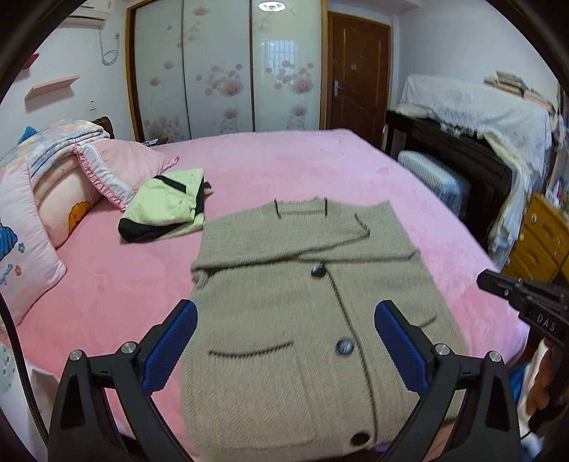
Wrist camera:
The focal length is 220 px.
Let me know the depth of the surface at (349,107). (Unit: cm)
248.7 cm
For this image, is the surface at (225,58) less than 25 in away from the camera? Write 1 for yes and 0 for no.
0
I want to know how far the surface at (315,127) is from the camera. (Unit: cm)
210.7 cm
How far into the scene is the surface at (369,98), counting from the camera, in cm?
238.8 cm
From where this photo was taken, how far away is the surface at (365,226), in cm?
54.8 cm
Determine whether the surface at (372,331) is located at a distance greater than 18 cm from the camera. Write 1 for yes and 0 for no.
1
